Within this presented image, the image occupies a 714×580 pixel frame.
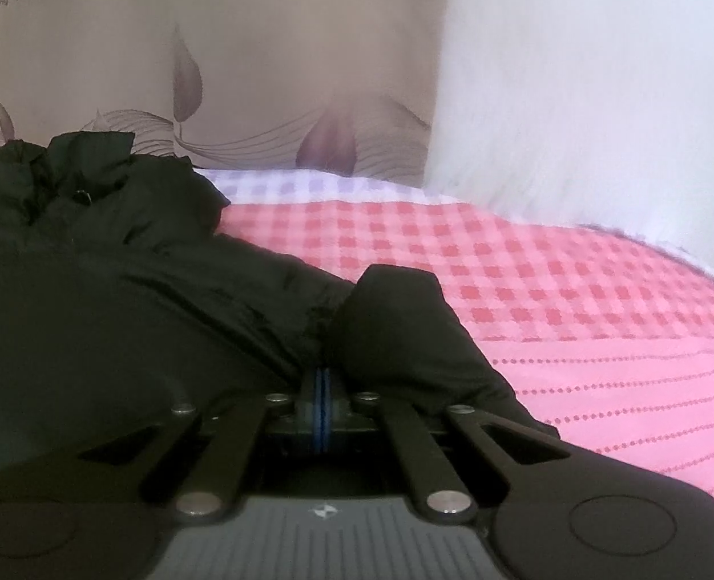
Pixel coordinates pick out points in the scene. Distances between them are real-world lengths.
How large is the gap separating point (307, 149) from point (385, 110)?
7.9cm

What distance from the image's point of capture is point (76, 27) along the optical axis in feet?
0.950

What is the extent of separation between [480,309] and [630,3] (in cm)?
33.9

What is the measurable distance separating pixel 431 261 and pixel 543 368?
113 mm

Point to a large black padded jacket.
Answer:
(61, 290)

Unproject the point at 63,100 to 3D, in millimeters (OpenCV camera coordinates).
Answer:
(-310, -202, 339)

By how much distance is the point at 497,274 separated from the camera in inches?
11.31

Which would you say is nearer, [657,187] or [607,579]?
[607,579]

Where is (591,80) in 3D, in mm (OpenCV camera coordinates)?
(226, -194, 321)

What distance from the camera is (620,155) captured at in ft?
1.180

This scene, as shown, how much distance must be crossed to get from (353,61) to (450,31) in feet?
0.294

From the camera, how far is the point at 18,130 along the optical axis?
35.9 cm

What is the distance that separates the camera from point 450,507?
0.055m

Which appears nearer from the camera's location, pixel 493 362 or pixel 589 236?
pixel 493 362

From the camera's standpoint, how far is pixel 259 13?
285mm

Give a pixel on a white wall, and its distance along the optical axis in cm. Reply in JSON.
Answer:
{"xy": [614, 68], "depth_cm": 31.1}

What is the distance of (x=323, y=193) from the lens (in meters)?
0.363

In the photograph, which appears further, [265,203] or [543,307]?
[265,203]

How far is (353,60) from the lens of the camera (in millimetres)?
317
